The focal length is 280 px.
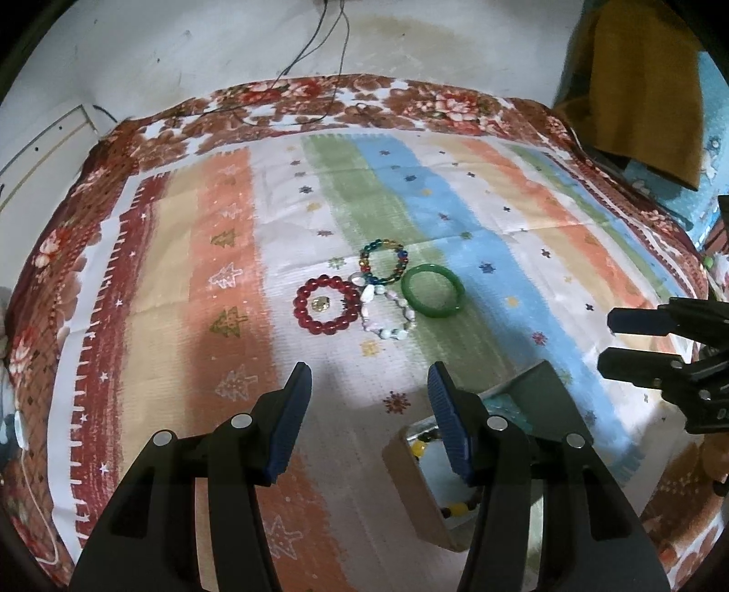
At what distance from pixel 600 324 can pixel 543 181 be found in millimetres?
470

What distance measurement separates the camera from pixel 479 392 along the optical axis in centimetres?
24.8

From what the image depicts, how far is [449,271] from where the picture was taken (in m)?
0.340

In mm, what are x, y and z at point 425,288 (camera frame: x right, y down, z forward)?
(66, -15, 320)

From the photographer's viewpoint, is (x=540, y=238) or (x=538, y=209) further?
(x=538, y=209)

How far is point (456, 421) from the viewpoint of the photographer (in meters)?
0.079

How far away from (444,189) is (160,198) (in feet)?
1.749

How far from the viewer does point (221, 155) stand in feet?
1.594

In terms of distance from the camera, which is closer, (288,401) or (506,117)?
(288,401)

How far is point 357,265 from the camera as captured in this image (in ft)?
1.082

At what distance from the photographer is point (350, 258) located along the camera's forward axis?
13.22 inches

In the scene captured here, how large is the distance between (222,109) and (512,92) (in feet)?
4.047

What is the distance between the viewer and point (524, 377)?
0.685ft

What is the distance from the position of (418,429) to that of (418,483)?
37 mm

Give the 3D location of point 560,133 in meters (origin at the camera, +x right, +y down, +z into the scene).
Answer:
(0.833, -0.727, 0.840)

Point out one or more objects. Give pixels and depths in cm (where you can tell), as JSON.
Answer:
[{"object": "red bead bracelet", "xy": [326, 304]}, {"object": "green bangle", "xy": [433, 289]}, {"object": "open box", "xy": [406, 460], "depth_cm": 15.1}, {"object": "white bead bracelet", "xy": [390, 314]}, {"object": "brown cloth", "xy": [638, 91]}, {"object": "multicoloured bead bracelet", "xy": [384, 261]}]

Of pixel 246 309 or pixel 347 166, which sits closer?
pixel 246 309

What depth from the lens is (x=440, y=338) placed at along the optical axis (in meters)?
0.282
